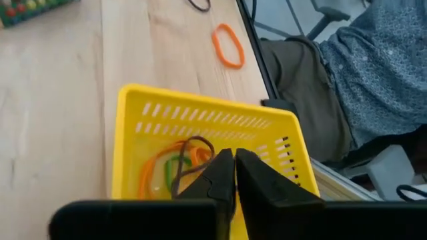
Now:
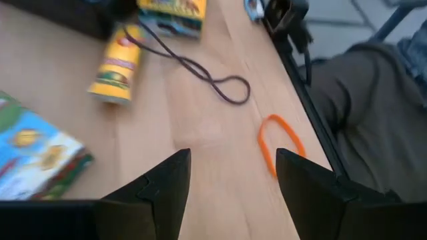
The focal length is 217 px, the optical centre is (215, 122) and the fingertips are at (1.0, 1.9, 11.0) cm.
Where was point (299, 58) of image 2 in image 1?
[249, 0]
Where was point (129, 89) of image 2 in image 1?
out of view
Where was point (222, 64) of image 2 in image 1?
out of view
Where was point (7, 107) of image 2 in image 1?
out of view
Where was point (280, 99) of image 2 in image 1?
[231, 20]
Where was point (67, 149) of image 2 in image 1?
out of view
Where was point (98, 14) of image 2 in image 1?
out of view
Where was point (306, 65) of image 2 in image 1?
[253, 7]
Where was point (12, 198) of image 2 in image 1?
out of view
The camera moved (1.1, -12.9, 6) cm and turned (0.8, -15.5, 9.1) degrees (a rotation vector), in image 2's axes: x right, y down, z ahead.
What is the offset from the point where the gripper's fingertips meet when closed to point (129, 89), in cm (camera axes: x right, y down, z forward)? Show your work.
Same point in image 1: out of view, so can't triangulate
Depth ~ 18.4 cm
Right of the camera = (x - centre x) * depth / focal length = (129 - 215) * 18.4 / 217 = -7.3 cm
Down from the camera = (y - centre y) * depth / focal length = (89 - 122) * 18.4 / 217 = -2.8 cm
Offset = (right, down, depth) - fingertips = (-7.3, -2.8, 18.4) - (1.0, 1.9, 11.0) = (-8.3, -4.7, 7.4) cm
If I closed now, would that point be between the fingertips? no
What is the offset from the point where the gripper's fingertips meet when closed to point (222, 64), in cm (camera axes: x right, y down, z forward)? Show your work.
Same point in image 1: out of view, so can't triangulate
Depth ~ 25.3 cm
Right of the camera = (x - centre x) * depth / focal length = (222 - 215) * 25.3 / 217 = 0.8 cm
Down from the camera = (y - centre y) * depth / focal length = (64 - 122) * 25.3 / 217 = -6.8 cm
Offset = (right, down, depth) - fingertips = (0.8, -6.8, 25.3) - (1.0, 1.9, 11.0) = (-0.2, -8.7, 14.3) cm
If I closed now, would that point be between the fingertips? no
